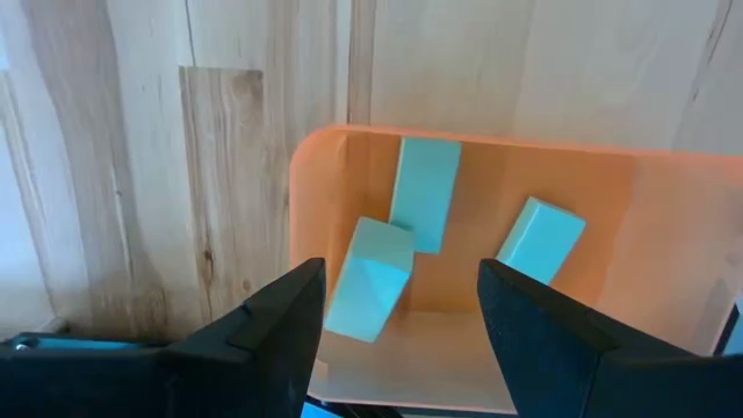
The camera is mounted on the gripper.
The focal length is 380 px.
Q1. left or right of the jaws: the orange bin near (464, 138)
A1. Right.

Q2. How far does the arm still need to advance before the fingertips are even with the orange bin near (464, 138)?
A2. 4.2 in.

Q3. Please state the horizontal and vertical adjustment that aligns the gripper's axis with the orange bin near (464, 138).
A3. 1.5 in to the right / 0.9 in up.

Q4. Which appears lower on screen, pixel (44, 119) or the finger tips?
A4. The finger tips.

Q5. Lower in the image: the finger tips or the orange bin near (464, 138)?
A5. The finger tips.

